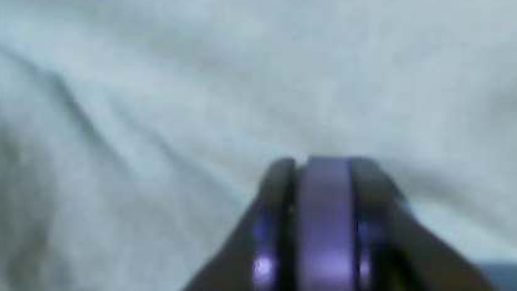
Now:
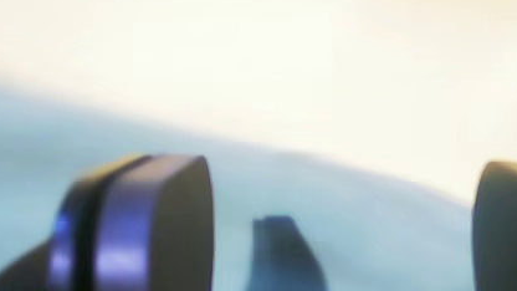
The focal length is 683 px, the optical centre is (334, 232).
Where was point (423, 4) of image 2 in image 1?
out of view
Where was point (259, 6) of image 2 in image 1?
out of view
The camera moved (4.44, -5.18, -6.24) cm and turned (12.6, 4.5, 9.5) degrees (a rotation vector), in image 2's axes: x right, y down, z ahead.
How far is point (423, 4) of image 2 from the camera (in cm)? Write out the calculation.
Match in image 1: out of view, so can't triangulate
Depth by eye ≈ 18.3 cm
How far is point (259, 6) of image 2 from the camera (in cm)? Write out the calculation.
Match in image 1: out of view, so can't triangulate
Depth by eye ≈ 18.1 cm
